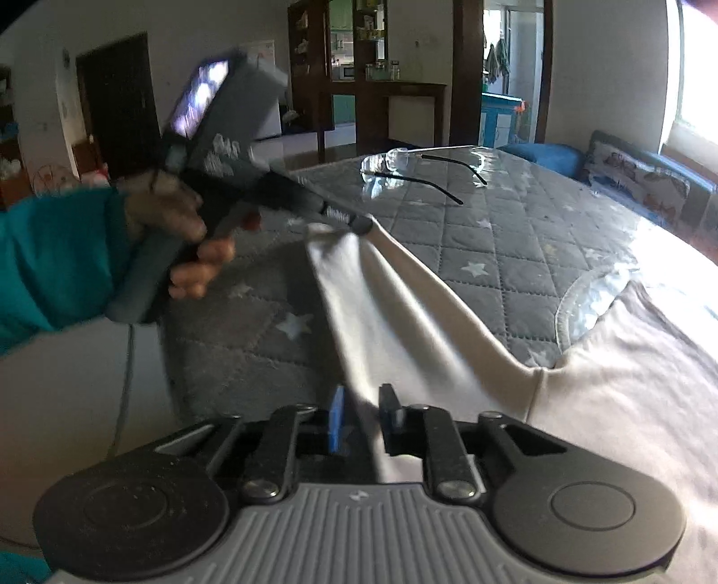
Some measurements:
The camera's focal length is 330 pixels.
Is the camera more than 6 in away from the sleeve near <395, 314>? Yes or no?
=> yes
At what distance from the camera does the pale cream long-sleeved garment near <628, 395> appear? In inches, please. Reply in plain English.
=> Around 6.5 in.
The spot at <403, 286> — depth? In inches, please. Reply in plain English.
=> 8.4 in from the camera.
